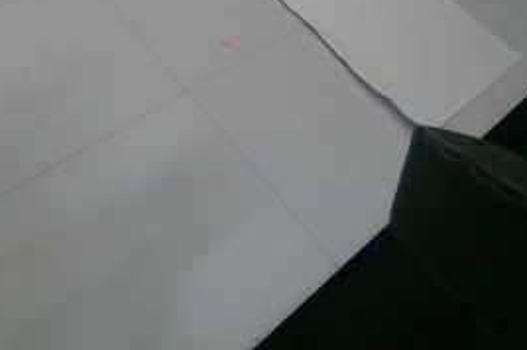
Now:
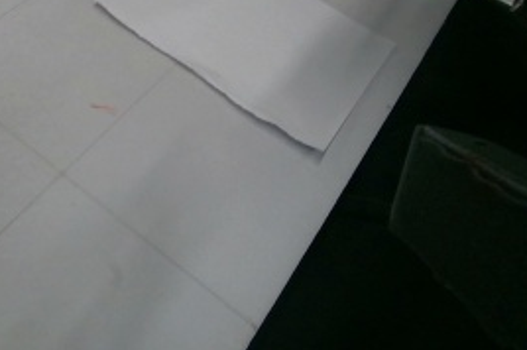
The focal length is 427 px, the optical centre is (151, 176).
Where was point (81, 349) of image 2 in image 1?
[179, 238]
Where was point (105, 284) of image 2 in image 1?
[209, 191]
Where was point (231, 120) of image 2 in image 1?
[346, 86]
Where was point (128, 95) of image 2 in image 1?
[256, 41]
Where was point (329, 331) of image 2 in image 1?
[399, 297]
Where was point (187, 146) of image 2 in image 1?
[302, 97]
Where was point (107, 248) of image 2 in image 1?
[215, 163]
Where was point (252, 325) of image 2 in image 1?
[335, 263]
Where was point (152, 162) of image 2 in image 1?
[268, 102]
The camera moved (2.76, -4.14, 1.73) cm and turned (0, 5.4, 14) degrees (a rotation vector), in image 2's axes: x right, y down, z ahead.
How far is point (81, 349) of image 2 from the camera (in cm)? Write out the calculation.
In image 1: (179, 238)
Lens distortion: small
With the camera's turn undone = (179, 238) rotated by (0, -5.4, -14) degrees = (153, 234)
Disparity in y = 234 − 349 = -115 px
Pixels from centre = 234 − 176 = 58 px
Depth = (focal length × move down − pixels from centre × move ahead) / disparity = (427 × (-4.14) − 58 × 1.73) / (-115) = (-1767.78 − 100.34) / (-115) = -1868.12 / (-115) = 16.2 cm
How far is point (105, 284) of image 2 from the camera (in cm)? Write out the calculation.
In image 1: (209, 191)
Lens distortion: small
With the camera's turn undone = (209, 191) rotated by (0, -5.4, -14) degrees = (171, 181)
Disparity in y = 181 − 284 = -103 px
Pixels from centre = 181 − 176 = 5 px
Depth = (focal length × move down − pixels from centre × move ahead) / disparity = (427 × (-4.14) − 5 × 1.73) / (-103) = (-1767.78 − 8.65) / (-103) = -1776.43 / (-103) = 17.2 cm
